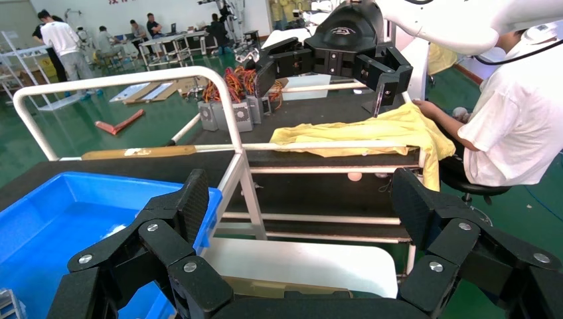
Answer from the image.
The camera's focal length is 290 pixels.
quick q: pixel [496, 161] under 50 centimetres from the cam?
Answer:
no
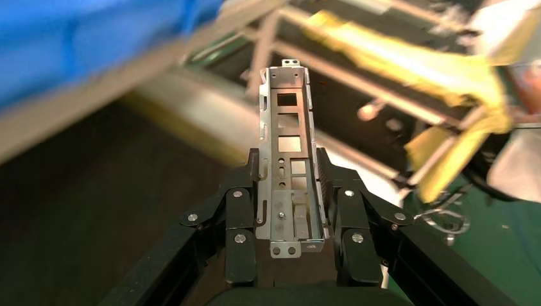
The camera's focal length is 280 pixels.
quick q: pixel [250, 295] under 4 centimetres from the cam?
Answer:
no
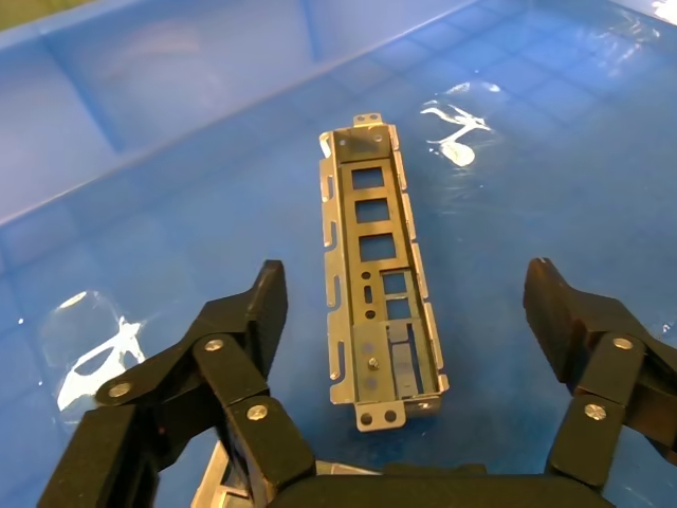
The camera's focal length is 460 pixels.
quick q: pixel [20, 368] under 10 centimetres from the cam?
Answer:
no
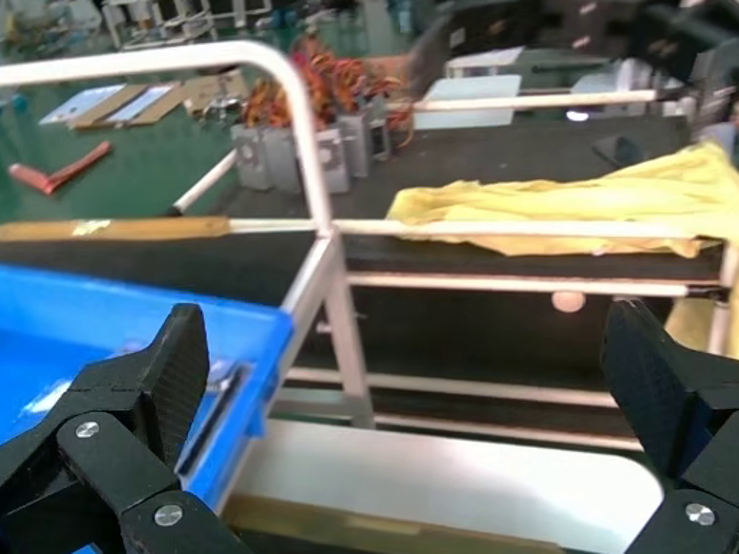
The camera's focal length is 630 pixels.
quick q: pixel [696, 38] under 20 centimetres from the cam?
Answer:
no
